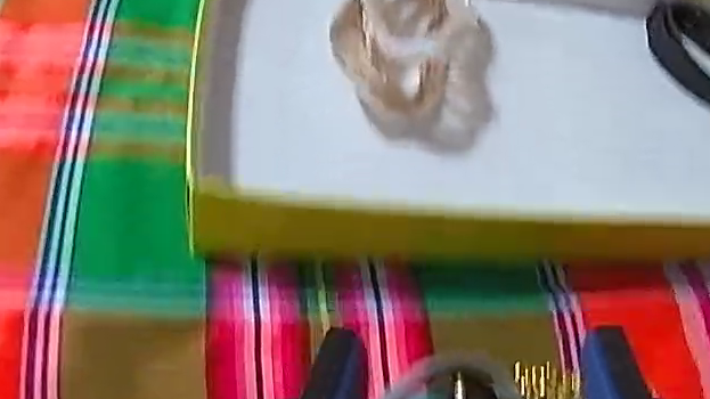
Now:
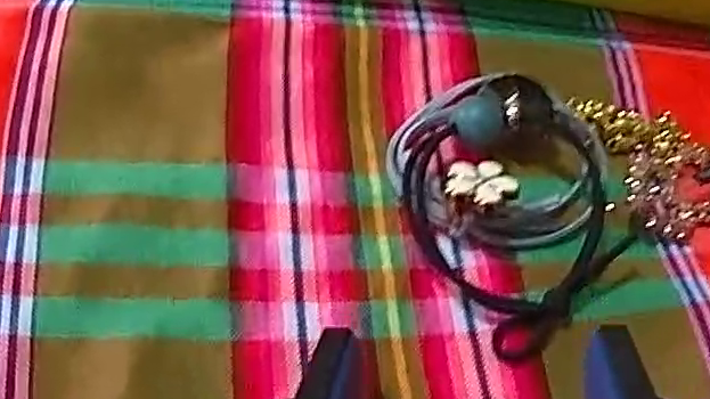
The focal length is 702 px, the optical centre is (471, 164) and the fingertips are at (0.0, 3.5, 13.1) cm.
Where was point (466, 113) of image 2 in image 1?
out of view
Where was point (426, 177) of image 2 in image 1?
out of view
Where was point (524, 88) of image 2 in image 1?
[470, 385]
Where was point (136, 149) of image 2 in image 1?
out of view
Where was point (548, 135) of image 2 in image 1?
out of view
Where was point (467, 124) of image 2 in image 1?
out of view
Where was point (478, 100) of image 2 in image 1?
out of view
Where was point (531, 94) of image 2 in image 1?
[476, 389]
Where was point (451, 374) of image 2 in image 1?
out of view
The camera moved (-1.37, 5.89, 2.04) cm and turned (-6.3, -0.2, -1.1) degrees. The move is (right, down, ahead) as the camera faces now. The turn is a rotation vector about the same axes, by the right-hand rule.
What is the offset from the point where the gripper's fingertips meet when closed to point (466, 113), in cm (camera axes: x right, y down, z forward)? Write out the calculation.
Match in image 1: out of view, so can't triangulate
Depth ≈ 16.9 cm
Right of the camera = (x − centre x) × depth ÷ focal length = (466 − 471) × 16.9 ÷ 702 = -0.1 cm
Down from the camera = (y − centre y) × depth ÷ focal length = (113 − 164) × 16.9 ÷ 702 = -1.2 cm
Offset = (right, down, depth) − fingertips = (-0.1, -1.2, 16.9) − (0.0, 3.5, 13.1) = (-0.1, -4.7, 3.8) cm
If I closed now, would that point be between the fingertips? no
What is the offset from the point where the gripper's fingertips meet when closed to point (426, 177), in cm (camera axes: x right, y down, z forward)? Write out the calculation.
Match in image 1: out of view, so can't triangulate
Depth ≈ 16.8 cm
Right of the camera = (x − centre x) × depth ÷ focal length = (426 − 471) × 16.8 ÷ 702 = -1.1 cm
Down from the camera = (y − centre y) × depth ÷ focal length = (177 − 164) × 16.8 ÷ 702 = 0.3 cm
Offset = (right, down, depth) − fingertips = (-1.1, 0.3, 16.8) − (0.0, 3.5, 13.1) = (-1.1, -3.2, 3.7) cm
If I closed now, would that point be between the fingertips? no
